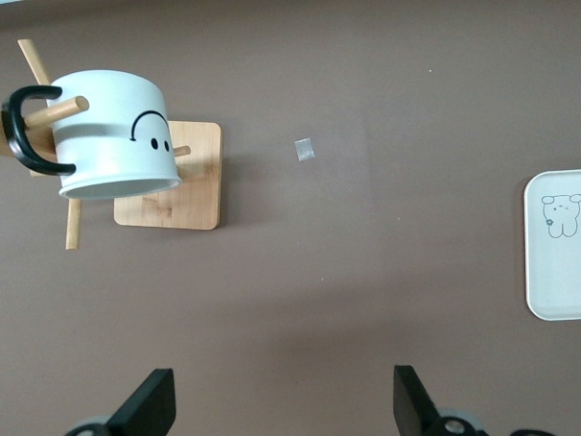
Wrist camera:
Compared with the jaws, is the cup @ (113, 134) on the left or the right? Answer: left
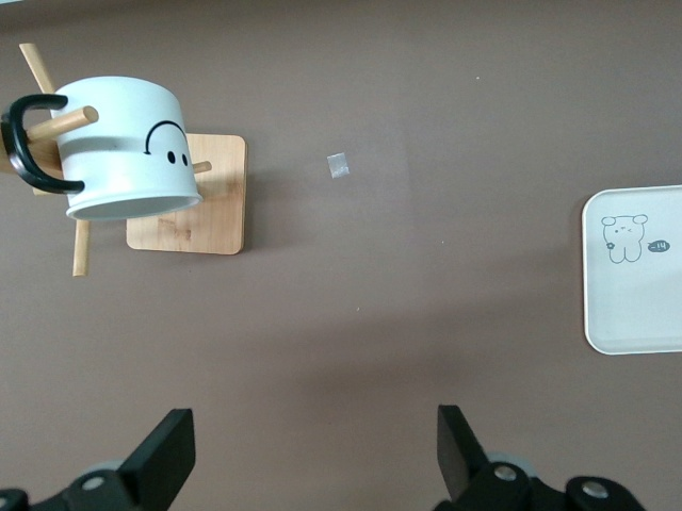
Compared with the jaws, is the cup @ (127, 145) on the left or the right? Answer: left
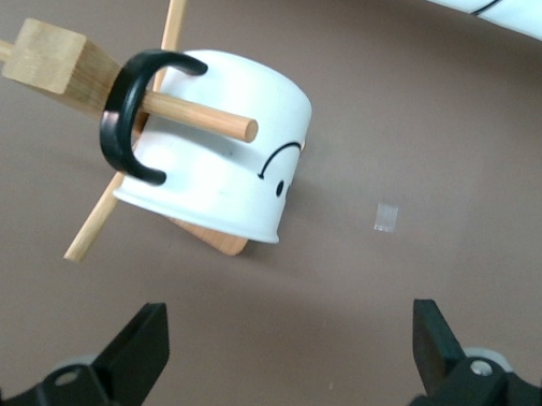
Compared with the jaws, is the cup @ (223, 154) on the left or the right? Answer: left
